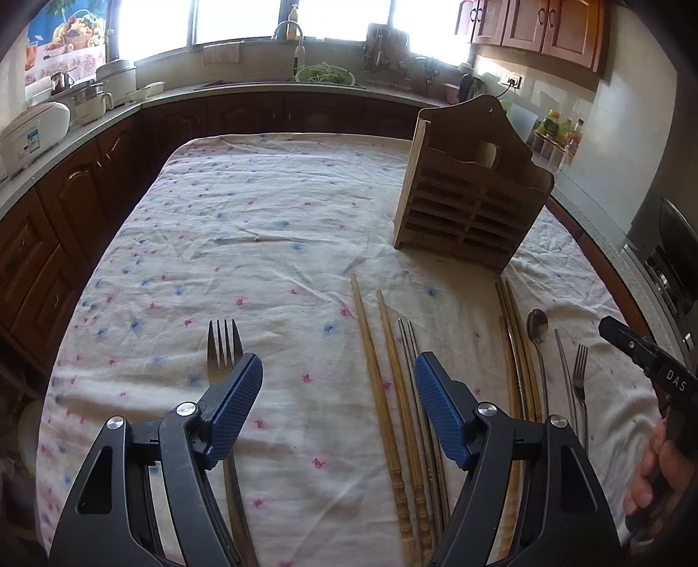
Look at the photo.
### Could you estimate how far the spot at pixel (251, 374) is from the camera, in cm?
10.4 centimeters

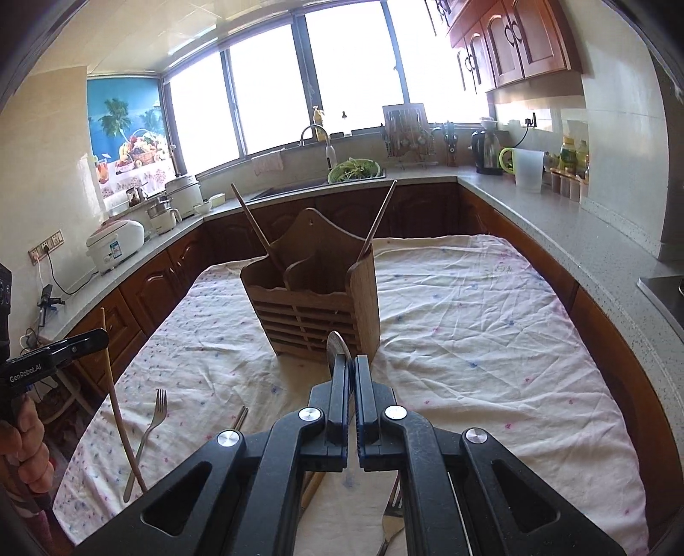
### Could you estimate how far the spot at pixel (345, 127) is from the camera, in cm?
158.1 centimeters

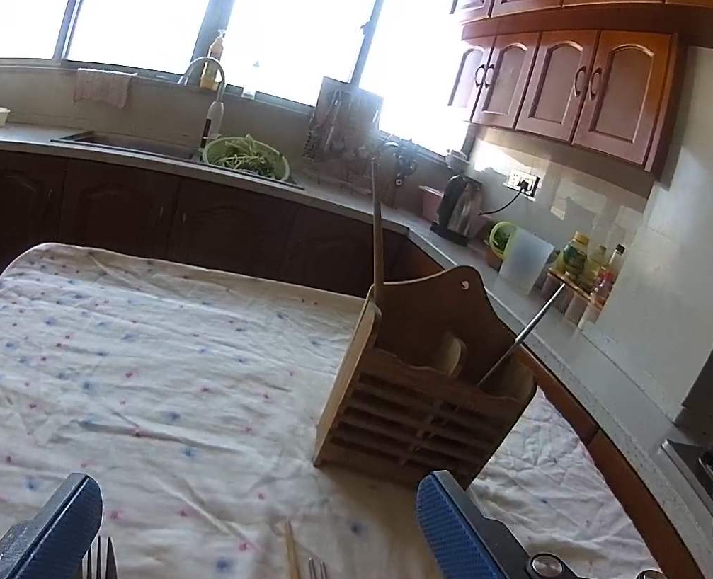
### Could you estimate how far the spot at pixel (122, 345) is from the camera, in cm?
38.2 centimeters

